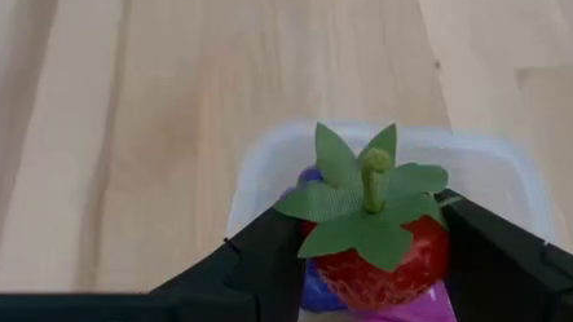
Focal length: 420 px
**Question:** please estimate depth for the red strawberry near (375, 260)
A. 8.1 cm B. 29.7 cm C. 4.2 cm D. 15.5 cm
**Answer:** A

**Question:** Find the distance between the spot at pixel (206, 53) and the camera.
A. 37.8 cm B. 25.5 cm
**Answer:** B

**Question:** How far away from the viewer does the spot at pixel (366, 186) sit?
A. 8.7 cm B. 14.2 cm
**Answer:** A

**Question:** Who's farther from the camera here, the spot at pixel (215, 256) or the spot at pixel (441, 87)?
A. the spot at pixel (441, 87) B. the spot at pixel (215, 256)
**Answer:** A

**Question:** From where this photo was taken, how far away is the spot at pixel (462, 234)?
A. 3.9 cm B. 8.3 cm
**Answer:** B

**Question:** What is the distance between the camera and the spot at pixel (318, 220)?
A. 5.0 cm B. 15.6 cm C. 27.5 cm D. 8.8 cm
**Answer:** D

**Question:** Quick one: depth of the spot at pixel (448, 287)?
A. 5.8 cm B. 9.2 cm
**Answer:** B

